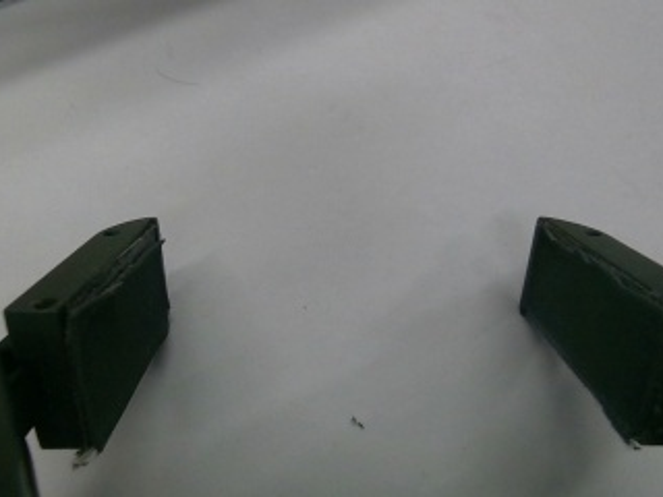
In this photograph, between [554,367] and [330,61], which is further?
[330,61]

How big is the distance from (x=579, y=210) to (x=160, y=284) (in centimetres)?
10.5

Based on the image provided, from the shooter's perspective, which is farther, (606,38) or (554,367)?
(606,38)

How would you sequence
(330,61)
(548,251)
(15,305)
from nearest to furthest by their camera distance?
(15,305)
(548,251)
(330,61)

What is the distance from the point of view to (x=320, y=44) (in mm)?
142

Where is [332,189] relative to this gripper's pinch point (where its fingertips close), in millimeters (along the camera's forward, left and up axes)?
(7, 6, 18)

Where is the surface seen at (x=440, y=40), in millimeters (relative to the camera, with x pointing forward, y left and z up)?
(145, -35, 67)

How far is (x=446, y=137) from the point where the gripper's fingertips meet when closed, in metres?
0.045

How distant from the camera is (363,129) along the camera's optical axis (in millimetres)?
128

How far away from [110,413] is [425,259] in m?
0.075

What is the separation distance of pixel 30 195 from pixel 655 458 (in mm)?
155

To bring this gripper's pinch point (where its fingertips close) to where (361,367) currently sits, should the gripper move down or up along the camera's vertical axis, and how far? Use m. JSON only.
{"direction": "down", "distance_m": 0.024}

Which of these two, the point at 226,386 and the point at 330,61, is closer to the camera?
the point at 226,386

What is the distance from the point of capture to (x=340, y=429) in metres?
0.094

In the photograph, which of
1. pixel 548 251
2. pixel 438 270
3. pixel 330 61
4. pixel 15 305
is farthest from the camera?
pixel 330 61

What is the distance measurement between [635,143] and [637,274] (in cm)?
8.1

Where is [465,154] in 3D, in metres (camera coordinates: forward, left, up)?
(0.126, -0.037, 0.026)

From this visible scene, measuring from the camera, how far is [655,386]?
6.3 centimetres

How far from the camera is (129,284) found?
76 mm

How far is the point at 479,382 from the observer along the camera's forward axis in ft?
0.325

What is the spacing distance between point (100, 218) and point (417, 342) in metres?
0.084

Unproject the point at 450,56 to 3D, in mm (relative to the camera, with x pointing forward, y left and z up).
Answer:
(142, -37, 60)

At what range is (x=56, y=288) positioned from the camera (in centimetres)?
6.5

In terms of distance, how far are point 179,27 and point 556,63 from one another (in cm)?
12.0

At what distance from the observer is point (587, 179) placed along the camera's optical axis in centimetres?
12.3

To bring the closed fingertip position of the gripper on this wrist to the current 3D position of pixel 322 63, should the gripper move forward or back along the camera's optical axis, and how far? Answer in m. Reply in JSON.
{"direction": "forward", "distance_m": 0.027}

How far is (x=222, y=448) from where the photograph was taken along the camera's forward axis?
91mm
